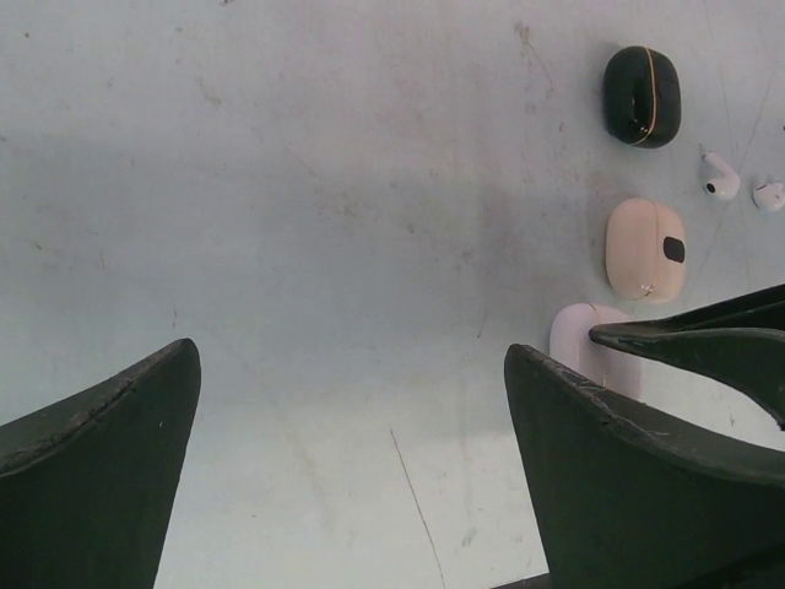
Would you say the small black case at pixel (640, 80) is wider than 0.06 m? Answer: nope
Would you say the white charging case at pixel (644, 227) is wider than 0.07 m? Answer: nope
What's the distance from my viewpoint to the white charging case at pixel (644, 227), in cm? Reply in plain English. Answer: Seen from the camera, the white charging case at pixel (644, 227) lies at a depth of 26 cm.
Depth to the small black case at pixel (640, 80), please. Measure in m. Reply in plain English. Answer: From where the picture was taken, the small black case at pixel (640, 80) is about 0.27 m away.
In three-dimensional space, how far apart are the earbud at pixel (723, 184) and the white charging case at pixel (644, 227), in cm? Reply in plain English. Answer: A straight line from the earbud at pixel (723, 184) to the white charging case at pixel (644, 227) would be 9 cm long.
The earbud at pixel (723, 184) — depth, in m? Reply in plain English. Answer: From the viewpoint of this photo, the earbud at pixel (723, 184) is 0.31 m away.
